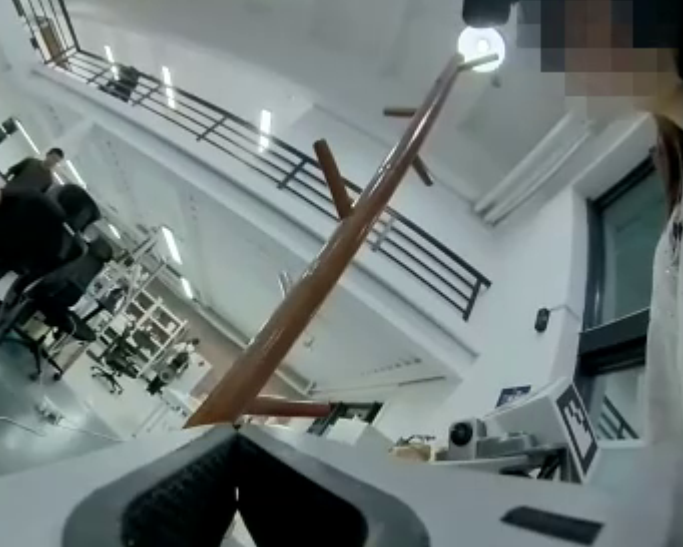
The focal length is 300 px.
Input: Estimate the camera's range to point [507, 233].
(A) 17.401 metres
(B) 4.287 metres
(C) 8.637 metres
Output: B
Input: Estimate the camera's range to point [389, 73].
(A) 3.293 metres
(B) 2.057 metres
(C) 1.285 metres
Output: A
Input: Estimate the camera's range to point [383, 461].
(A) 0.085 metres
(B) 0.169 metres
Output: A
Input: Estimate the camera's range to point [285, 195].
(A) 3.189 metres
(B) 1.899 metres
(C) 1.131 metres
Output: A
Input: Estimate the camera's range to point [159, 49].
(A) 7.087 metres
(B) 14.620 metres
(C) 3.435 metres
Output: C
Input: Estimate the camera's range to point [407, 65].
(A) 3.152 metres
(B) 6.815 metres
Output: A
